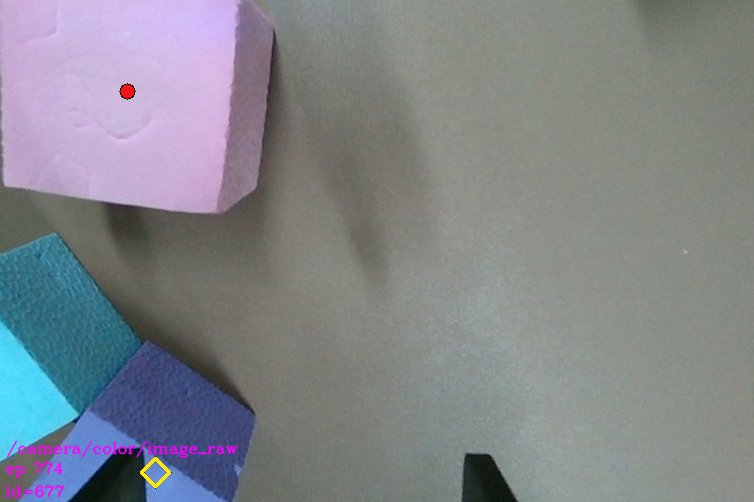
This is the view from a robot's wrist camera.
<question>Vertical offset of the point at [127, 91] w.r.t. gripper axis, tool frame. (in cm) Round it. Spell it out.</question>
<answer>Up by eleven centimetres</answer>
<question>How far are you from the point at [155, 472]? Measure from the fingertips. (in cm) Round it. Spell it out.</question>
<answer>Six centimetres</answer>
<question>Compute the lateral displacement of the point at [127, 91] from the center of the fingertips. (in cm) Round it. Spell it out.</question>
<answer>Left by five centimetres</answer>
